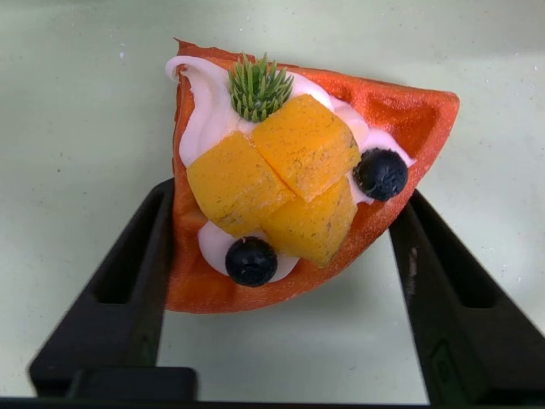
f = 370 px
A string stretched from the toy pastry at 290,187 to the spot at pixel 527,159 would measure 10.4cm.
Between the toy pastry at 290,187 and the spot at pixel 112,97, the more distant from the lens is the spot at pixel 112,97.
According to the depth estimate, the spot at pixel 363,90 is 10.2cm from the camera.
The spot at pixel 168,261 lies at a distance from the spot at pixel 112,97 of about 7.6cm.
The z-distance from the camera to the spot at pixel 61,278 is 14.6cm.
